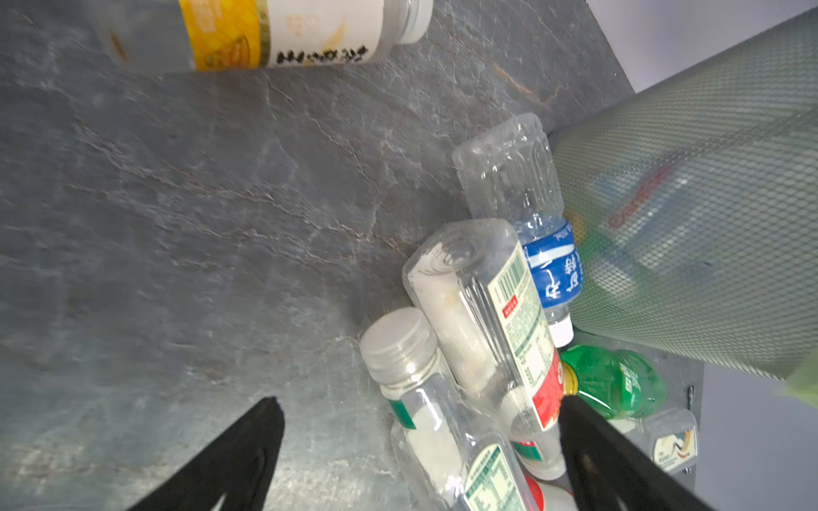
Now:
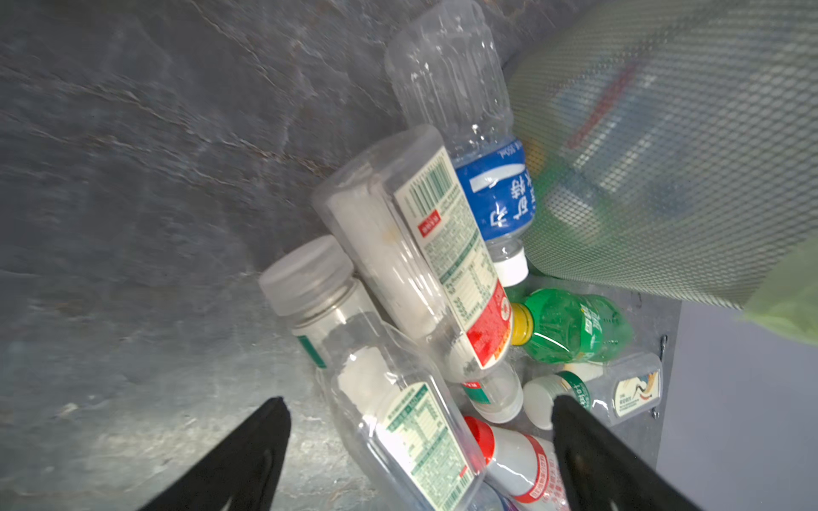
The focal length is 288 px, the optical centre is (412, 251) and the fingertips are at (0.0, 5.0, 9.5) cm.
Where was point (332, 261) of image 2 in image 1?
[424, 336]
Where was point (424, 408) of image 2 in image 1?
[497, 469]
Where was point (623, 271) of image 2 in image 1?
[664, 338]
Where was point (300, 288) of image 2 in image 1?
[401, 360]
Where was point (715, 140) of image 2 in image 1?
[741, 238]
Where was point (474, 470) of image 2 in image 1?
out of view
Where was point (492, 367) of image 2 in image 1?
[550, 428]
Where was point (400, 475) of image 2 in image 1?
out of view
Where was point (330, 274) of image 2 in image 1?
[424, 348]
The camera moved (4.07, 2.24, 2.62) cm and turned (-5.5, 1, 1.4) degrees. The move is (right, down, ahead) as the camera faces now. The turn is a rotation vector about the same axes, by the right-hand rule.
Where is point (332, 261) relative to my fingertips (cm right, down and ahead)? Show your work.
Same point in image 1: (424, 336)
Lens distortion: small
With the camera's turn undone = (424, 336) rotated by (5.5, -1, -1.4) degrees = (420, 306)
Parallax in x = 420 - 332 = 88 px
Pixels from centre = 420 - 412 = 8 px
Depth = (focal length · move right - pixels from centre · move ahead) / parallax = (288 · 4.07 - 8 · 2.62) / 88 = (1172.16 - 20.96) / 88 = 1151.2 / 88 = 13.1 cm
Right of the camera = (x - centre x) · depth / focal length = (332 - 412) · 13.1 / 288 = -3.6 cm
Down from the camera = (y - centre y) · depth / focal length = (261 - 251) · 13.1 / 288 = 0.5 cm
Offset = (right, down, depth) - fingertips = (-3.6, 0.5, 13.1) - (0.0, 5.0, 9.5) = (-3.6, -4.5, 3.6) cm
Between the fingers? no
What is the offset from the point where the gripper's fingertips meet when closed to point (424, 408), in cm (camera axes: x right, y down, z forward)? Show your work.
Same point in image 1: (497, 469)
Lens distortion: small
With the camera's turn undone = (497, 469) rotated by (5.5, -1, -1.4) degrees = (491, 426)
Parallax in x = 491 - 424 = 67 px
Pixels from centre = 491 - 412 = 79 px
Depth = (focal length · move right - pixels from centre · move ahead) / parallax = (288 · 4.07 - 79 · 2.62) / 67 = (1172.16 - 206.98) / 67 = 965.18 / 67 = 14.4 cm
Right of the camera ≈ 0.6 cm
Down from the camera ≈ 7.3 cm
Offset = (right, down, depth) - fingertips = (0.6, 7.3, 14.4) - (0.0, 5.0, 9.5) = (0.6, 2.3, 4.9) cm
Between the fingers? no
